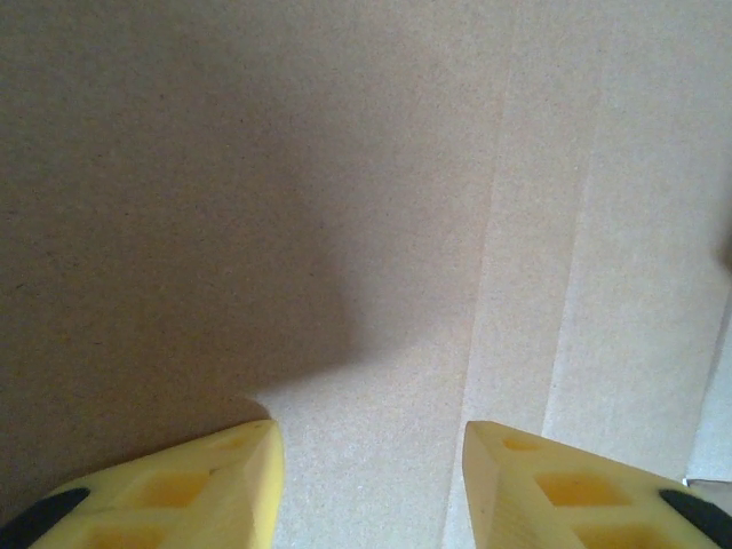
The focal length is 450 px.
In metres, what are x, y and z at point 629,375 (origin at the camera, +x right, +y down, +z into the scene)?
(0.128, 0.048, 0.217)

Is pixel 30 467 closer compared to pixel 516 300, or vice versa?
pixel 30 467

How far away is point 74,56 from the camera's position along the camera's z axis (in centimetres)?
6.1

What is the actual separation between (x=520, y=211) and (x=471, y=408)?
2.42 inches

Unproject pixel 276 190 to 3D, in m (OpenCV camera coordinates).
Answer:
(-0.016, -0.016, 0.084)

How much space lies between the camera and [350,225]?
0.316 feet

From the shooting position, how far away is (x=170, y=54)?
0.224ft

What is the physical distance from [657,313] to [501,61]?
0.172m

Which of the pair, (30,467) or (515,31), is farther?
(515,31)

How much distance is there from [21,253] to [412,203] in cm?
7.5

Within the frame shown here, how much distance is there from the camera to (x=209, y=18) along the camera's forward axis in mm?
71

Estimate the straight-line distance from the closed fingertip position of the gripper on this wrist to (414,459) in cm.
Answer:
3.8

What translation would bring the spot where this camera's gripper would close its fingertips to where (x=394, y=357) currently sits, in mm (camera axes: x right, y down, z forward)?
(6, -14, 19)

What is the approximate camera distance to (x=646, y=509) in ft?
0.195

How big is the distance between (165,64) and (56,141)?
0.063 ft

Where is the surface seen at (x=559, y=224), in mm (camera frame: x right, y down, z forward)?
(65, -17, 149)

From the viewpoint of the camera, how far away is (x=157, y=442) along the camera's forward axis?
3.11 inches

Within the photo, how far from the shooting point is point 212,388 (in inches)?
3.29

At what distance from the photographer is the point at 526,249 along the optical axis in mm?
139

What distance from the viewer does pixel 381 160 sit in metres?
0.098

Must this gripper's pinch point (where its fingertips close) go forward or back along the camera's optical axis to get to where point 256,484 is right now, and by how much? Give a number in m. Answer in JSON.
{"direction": "back", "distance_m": 0.017}

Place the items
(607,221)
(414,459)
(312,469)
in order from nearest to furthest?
(312,469) → (414,459) → (607,221)

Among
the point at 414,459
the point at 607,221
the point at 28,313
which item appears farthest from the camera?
the point at 607,221

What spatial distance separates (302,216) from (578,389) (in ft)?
0.488

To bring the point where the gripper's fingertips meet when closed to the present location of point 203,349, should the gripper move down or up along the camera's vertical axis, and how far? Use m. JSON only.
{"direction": "up", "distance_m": 0.021}

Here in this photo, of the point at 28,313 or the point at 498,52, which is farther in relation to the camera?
the point at 498,52

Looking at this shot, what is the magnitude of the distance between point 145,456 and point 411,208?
0.240 feet
